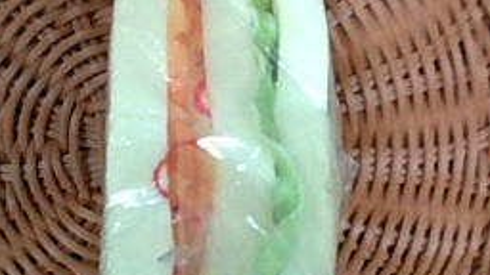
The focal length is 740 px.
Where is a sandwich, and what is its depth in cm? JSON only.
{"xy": [221, 153], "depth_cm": 15.0}
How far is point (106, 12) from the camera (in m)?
0.22
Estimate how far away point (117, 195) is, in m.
0.15
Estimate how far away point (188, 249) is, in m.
0.14
